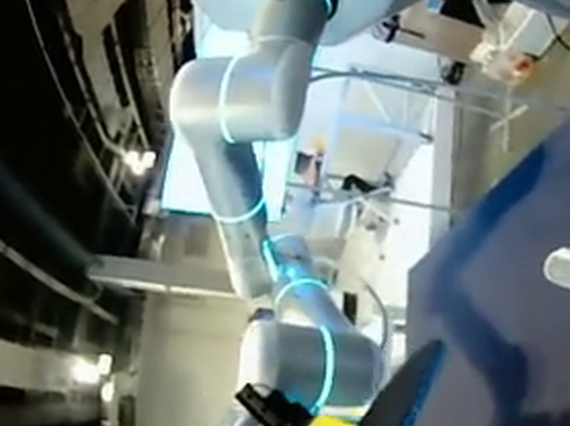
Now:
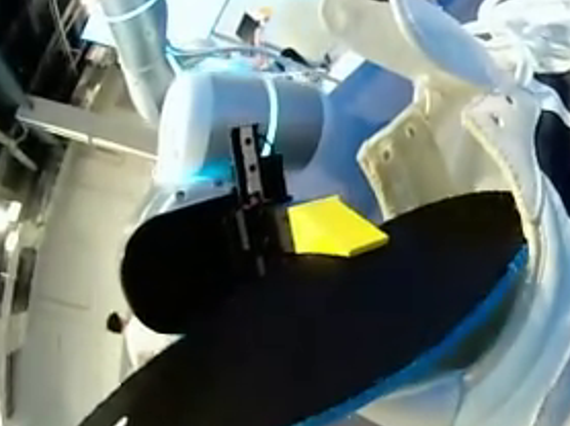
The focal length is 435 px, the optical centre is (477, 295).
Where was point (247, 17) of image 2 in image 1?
[301, 154]
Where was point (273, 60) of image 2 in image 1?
[337, 188]
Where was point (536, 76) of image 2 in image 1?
out of view
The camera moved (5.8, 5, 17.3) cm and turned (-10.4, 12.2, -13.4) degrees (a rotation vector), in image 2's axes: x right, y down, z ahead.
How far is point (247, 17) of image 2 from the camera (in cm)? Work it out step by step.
Same point in image 1: (301, 154)
Lens distortion: too large to triangulate
Estimated depth ≈ 280.3 cm
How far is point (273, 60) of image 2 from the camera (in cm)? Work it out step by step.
Same point in image 1: (337, 188)
Lens distortion: too large to triangulate
Estimated depth ≈ 311.5 cm
